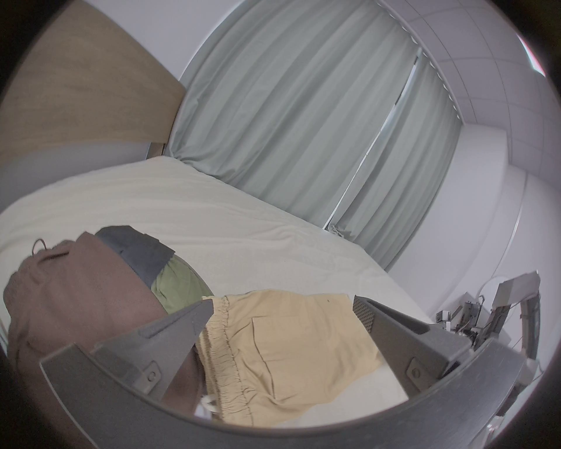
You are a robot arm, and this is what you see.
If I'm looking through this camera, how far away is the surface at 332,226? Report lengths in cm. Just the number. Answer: 142.2
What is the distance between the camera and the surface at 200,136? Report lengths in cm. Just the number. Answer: 85.1
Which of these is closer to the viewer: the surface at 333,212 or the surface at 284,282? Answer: surface at 284,282
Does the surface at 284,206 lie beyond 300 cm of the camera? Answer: No.
